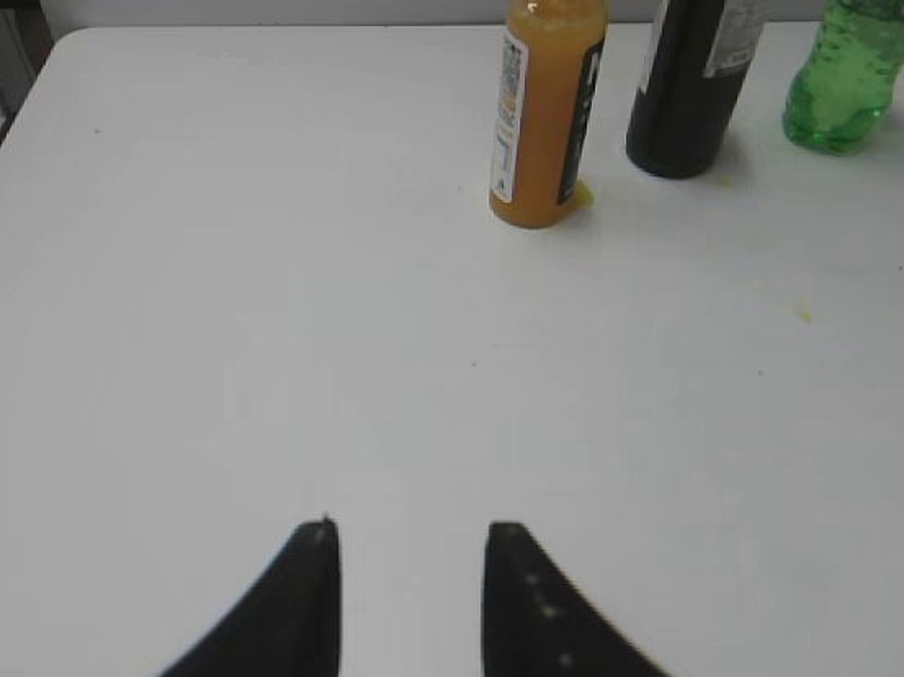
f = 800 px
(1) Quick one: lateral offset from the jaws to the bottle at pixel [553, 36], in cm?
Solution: right: 6.9 cm
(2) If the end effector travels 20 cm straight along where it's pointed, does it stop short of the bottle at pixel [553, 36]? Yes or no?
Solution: yes
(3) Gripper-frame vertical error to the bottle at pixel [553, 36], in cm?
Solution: up: 8.6 cm
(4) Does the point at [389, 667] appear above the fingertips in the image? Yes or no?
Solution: no
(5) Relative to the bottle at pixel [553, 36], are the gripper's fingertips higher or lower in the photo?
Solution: lower
